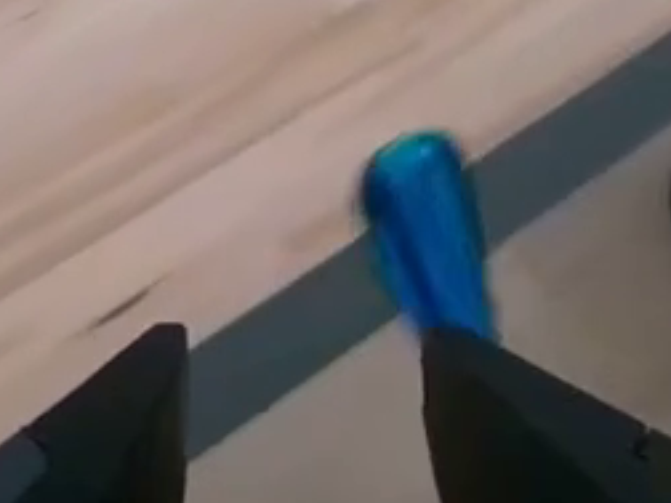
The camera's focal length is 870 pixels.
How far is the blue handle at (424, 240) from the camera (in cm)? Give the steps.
Physical size ~ 1.8 cm
Edge pixels: (374, 251), (483, 229)
Size in pixels = sqrt((483 - 374)**2 + (251 - 229)**2) = 111 px
Depth = focal length * physical size / size in pixels = 870 * 1.8 / 111 = 14.1 cm
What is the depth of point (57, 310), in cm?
24.3
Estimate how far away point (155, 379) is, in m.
0.088
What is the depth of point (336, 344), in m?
0.240
